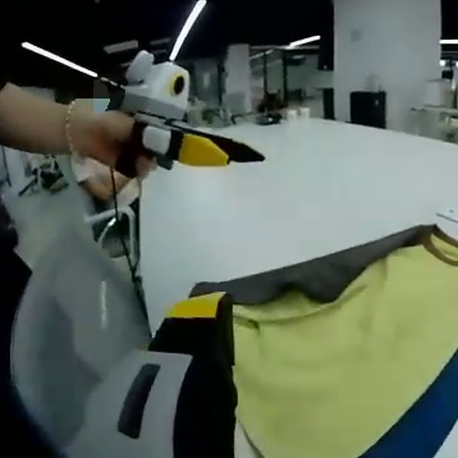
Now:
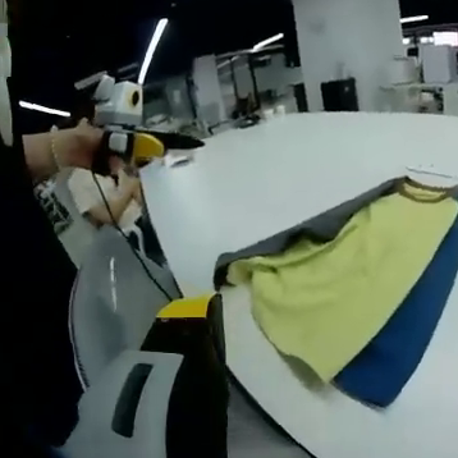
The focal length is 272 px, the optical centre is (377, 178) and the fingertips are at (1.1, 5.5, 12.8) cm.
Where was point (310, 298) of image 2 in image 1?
[292, 379]
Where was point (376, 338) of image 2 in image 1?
[369, 452]
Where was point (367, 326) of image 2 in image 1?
[360, 437]
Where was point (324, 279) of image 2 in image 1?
[314, 355]
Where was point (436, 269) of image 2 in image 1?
out of view
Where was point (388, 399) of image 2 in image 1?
out of view
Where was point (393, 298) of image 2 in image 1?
[399, 401]
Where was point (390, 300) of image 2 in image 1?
[395, 403]
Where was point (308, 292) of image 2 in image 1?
[292, 369]
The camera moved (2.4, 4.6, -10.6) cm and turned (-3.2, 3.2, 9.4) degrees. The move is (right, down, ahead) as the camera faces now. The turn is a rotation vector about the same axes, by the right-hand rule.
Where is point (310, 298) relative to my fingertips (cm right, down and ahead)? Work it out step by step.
Same point in image 1: (292, 379)
Lens distortion: too large to triangulate
Depth ~ 32.2 cm
Right of the camera ~ -8.8 cm
Down from the camera ~ 15.7 cm
From the fingertips = (right, down, depth) - fingertips = (-8.8, 15.7, 32.2) - (1.1, 5.5, 12.8) = (-9.9, 10.2, 19.4) cm
Between the fingers? no
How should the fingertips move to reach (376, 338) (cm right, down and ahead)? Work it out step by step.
Same point in image 1: (369, 452)
Lens distortion: too large to triangulate
Depth ~ 25.8 cm
Right of the camera ~ -0.1 cm
Down from the camera ~ 17.3 cm
From the fingertips = (right, down, depth) - fingertips = (-0.1, 17.3, 25.8) - (1.1, 5.5, 12.8) = (-1.2, 11.8, 13.0) cm
Between the fingers? no
